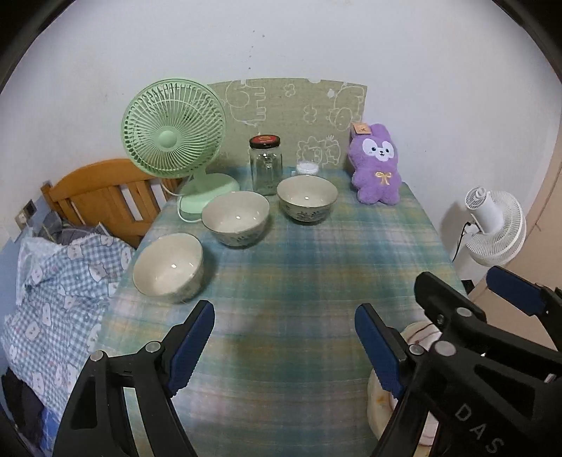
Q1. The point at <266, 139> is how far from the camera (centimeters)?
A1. From the viewpoint of this photo, the point at <266, 139> is 45.7 centimeters away.

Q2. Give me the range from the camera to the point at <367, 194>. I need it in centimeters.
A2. The point at <367, 194> sits 49.1 centimeters from the camera.

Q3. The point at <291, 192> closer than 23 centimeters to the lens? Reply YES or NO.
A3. NO

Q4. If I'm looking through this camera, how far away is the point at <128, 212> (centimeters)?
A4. Measured from the camera, the point at <128, 212> is 73.3 centimeters away.

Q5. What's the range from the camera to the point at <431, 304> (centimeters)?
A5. The depth of the point at <431, 304> is 8.4 centimeters.

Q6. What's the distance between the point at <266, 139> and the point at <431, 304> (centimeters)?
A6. The vector from the point at <266, 139> to the point at <431, 304> has a length of 47.6 centimeters.

